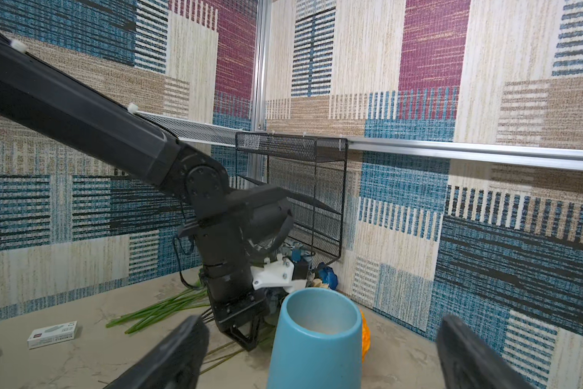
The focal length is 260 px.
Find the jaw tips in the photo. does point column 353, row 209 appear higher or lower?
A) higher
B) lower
A
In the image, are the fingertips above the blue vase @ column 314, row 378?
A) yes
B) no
A
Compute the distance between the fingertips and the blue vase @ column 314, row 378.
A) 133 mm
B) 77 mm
A
